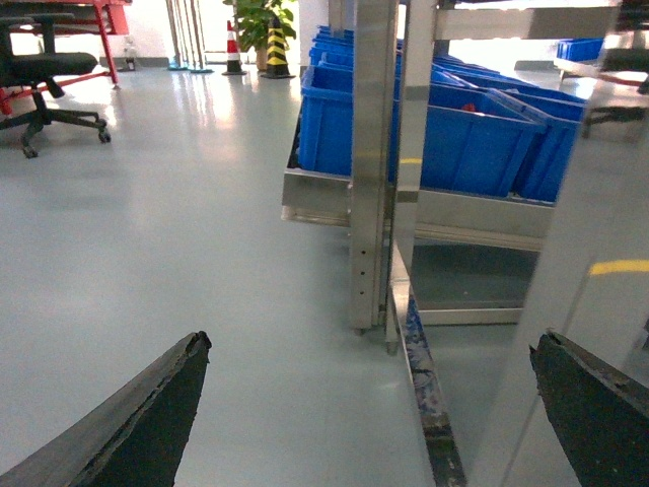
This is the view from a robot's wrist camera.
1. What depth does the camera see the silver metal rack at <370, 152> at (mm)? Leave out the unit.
695
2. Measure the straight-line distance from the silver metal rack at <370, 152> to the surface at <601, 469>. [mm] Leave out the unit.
653
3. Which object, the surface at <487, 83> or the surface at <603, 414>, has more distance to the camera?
surface at <487, 83>
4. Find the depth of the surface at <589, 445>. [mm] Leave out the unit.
81
